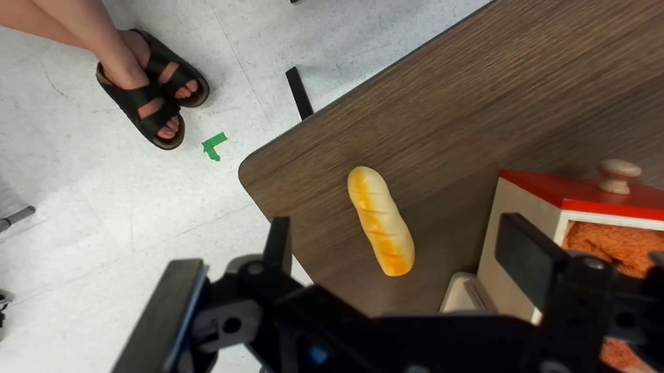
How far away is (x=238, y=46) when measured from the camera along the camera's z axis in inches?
36.67

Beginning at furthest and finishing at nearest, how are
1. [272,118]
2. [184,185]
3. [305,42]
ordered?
1. [184,185]
2. [272,118]
3. [305,42]

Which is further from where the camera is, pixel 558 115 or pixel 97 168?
pixel 97 168

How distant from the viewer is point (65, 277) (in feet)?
4.081

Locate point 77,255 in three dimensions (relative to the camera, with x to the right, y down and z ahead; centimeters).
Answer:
(-81.0, 21.6, 121.3)

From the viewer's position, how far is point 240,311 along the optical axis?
0.112 meters

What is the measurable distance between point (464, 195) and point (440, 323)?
23.1cm

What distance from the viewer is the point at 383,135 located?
11.79 inches

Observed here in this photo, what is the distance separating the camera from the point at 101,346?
1332mm

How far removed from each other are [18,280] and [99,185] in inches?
19.30

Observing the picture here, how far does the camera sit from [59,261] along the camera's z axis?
1.225m

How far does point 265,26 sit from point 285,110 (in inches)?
7.93

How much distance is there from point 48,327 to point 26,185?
1.744 ft

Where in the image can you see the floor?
(155,206)

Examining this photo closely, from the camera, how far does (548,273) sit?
12.7cm

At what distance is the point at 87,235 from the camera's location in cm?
118.5

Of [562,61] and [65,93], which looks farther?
[65,93]

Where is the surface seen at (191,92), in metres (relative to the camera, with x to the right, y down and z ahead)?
(-0.341, -0.229, 0.921)
